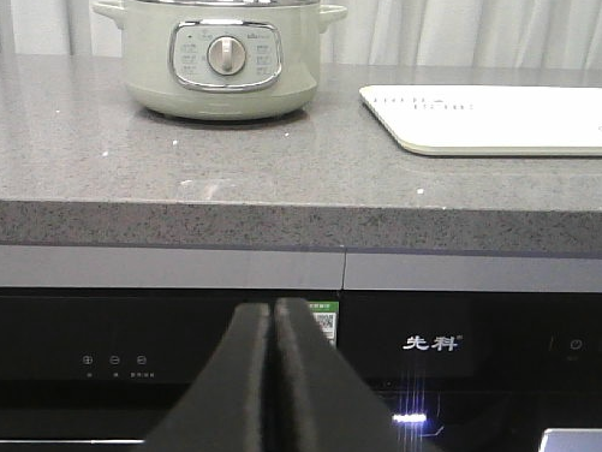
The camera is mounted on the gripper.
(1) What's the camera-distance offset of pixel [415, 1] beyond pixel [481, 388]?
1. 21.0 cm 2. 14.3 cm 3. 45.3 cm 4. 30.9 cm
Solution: 3
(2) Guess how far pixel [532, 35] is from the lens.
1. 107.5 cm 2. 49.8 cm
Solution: 1
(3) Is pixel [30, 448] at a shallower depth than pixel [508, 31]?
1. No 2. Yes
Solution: 2
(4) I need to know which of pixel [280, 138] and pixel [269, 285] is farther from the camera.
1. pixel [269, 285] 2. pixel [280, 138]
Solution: 2
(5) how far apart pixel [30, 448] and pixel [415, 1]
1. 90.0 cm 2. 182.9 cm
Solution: 1
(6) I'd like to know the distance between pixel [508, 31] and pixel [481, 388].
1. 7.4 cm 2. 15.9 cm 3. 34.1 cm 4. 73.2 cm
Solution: 4
